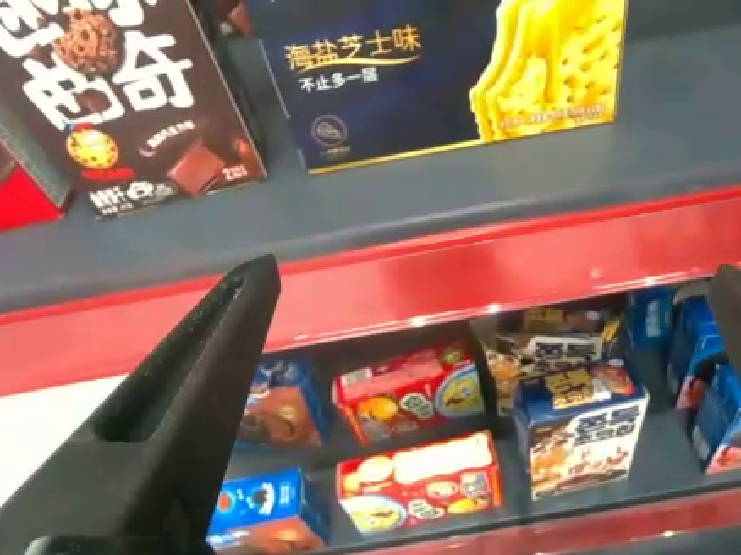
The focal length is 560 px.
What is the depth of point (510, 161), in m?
0.276
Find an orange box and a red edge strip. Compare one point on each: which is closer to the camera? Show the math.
Orange box: at (406, 488), depth ≈ 50.0 cm
Red edge strip: at (459, 273), depth ≈ 25.6 cm
Comparison: 25.6 < 50.0
Answer: red edge strip
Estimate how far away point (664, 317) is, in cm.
60.5
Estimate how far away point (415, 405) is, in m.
0.583
